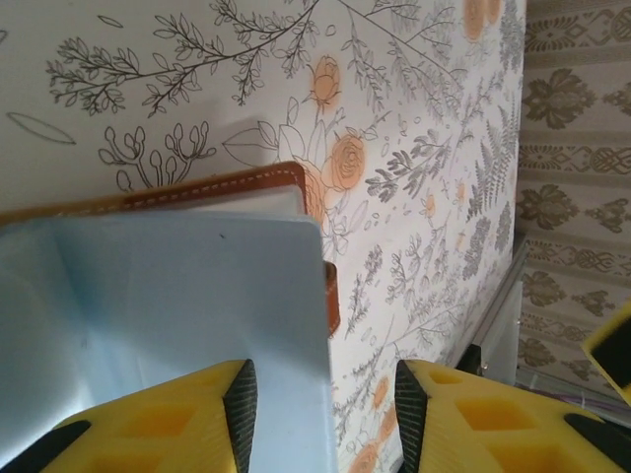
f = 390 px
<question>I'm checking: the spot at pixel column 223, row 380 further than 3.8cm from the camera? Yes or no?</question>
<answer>Yes</answer>
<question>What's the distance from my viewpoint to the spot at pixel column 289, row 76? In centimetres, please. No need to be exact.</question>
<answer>15cm</answer>
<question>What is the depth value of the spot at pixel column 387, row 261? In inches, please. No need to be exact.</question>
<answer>9in</answer>
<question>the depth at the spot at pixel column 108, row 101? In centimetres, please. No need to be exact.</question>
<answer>10cm</answer>
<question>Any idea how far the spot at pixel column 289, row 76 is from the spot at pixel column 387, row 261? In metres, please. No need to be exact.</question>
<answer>0.13m</answer>
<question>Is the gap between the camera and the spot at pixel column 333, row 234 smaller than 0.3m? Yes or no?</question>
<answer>Yes</answer>
